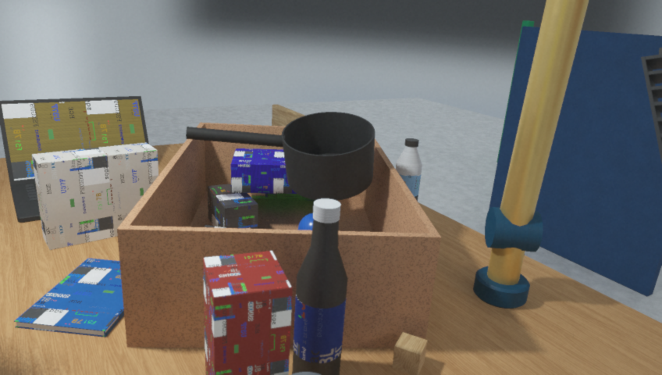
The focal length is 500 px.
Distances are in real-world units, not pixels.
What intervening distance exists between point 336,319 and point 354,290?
0.082 m

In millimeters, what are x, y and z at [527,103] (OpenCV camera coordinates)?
(279, -119, 706)

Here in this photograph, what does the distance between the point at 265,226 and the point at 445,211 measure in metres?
2.006

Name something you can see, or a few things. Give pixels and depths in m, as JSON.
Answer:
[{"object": "box", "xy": [90, 191], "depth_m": 0.898}, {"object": "pot", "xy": [315, 140], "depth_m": 0.998}]

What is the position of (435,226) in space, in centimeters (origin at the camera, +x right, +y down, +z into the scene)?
(23.3, 8.6, 110.4)

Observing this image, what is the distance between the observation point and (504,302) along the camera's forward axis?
79.5 cm

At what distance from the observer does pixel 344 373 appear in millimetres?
632

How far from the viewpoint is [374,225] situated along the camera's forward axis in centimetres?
103.4

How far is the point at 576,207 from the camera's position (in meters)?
2.303

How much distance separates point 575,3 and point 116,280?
0.769 meters

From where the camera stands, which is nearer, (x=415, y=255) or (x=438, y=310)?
(x=415, y=255)

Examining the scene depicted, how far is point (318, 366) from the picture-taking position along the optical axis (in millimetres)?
590

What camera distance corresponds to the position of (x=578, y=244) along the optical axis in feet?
7.600

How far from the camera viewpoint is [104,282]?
0.779 metres

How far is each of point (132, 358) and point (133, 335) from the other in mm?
29

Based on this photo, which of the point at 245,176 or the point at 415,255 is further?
the point at 245,176

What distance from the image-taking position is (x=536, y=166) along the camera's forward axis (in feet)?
2.382

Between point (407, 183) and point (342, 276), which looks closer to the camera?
point (342, 276)
